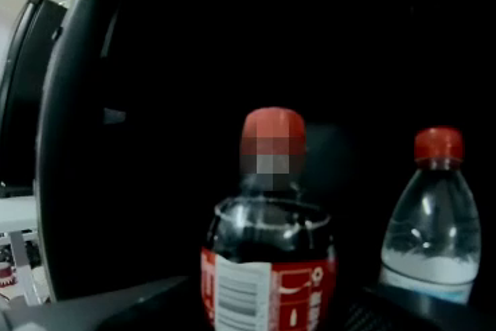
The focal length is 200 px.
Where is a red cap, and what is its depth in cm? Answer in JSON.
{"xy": [270, 131], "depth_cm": 8.4}
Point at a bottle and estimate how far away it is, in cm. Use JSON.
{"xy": [268, 254], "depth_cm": 6.5}
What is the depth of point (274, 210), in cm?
7.4
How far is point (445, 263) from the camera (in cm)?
8.5
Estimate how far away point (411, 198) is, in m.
0.109
